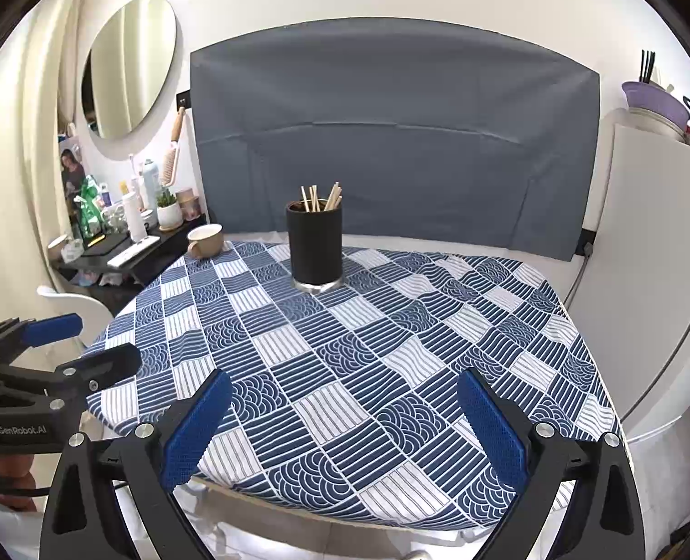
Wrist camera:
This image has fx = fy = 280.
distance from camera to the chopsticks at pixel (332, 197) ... 50 centimeters
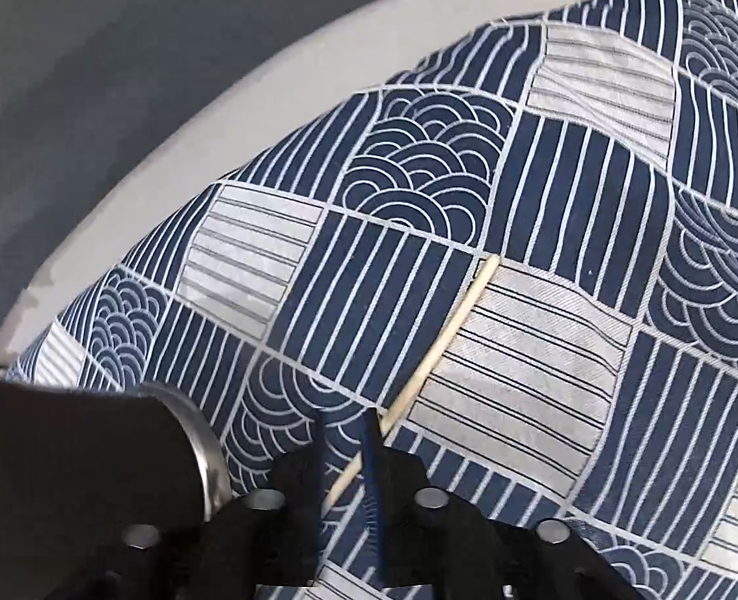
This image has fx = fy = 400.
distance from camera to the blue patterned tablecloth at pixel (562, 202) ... 15 centimeters
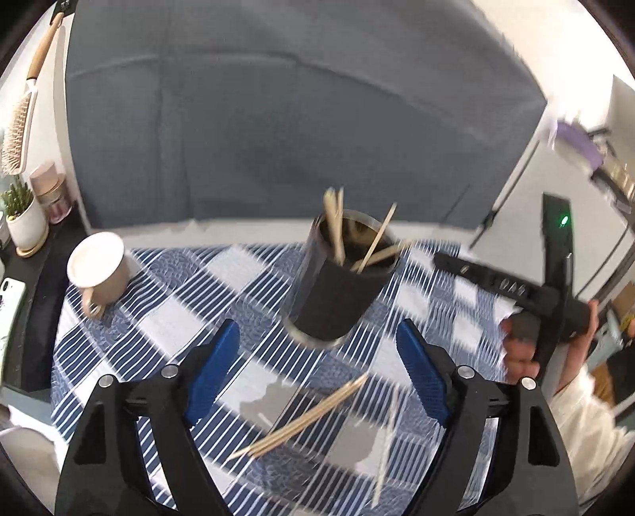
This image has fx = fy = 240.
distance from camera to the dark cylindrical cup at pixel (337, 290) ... 25 centimeters
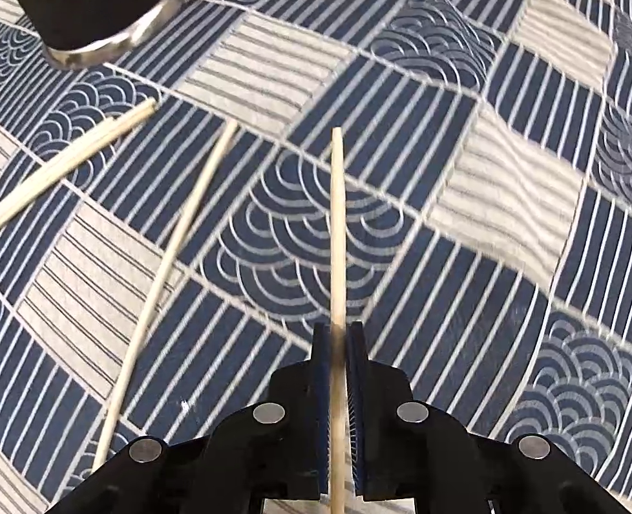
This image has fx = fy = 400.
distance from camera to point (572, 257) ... 17 centimeters
